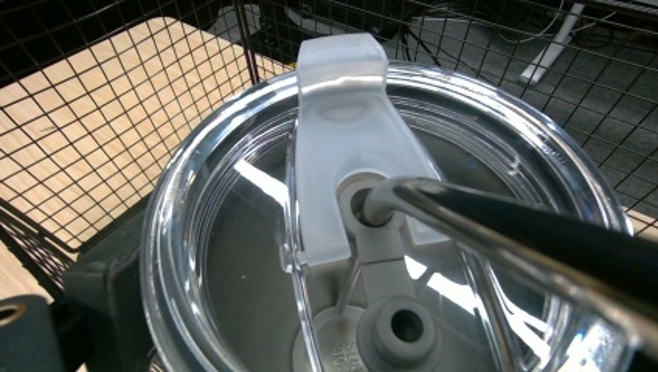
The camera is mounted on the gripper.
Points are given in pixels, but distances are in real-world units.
Measured point to point, the spot at pixel (x=598, y=44) and the spot at pixel (x=641, y=53) are 0.7 feet apart.
The spot at pixel (x=641, y=53) has a depth from the camera of 5.0 feet.
The estimated depth of the spot at pixel (x=629, y=51) from the camera is 5.0 feet.
Looking through the camera, the spot at pixel (x=598, y=44) is about 5.0 feet away.
